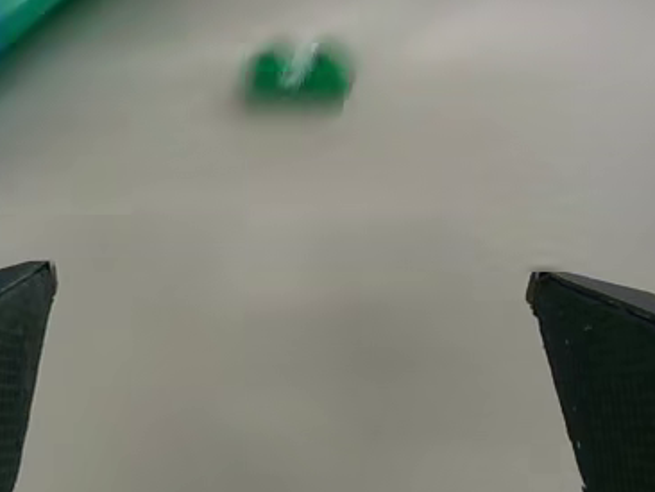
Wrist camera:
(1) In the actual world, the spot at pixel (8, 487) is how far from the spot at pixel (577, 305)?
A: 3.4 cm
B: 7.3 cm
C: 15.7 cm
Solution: B
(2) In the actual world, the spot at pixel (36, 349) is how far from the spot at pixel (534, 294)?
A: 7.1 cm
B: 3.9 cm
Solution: A
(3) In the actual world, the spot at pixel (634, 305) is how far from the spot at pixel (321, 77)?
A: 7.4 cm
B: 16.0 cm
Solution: B
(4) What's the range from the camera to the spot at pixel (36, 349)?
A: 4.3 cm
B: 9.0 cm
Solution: B
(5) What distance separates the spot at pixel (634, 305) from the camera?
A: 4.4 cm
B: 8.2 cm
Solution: B
